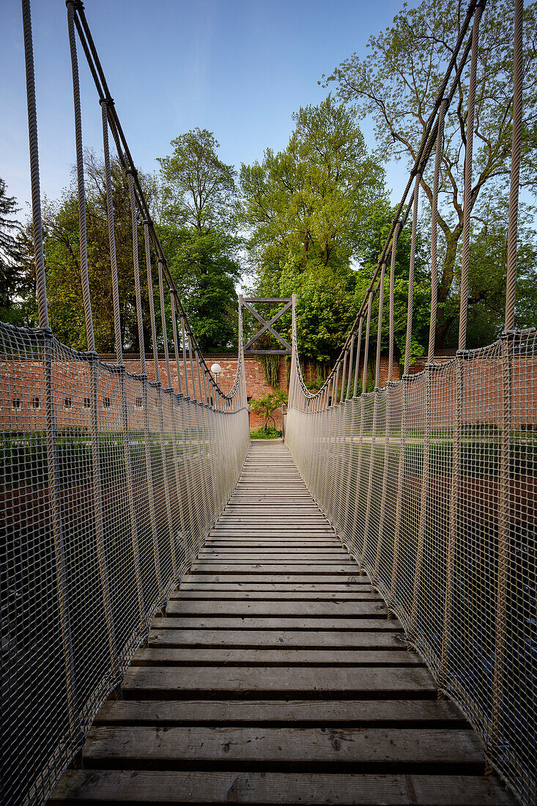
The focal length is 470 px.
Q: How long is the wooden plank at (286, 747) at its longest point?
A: about 4.1 feet
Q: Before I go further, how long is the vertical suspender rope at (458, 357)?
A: about 7.4 feet
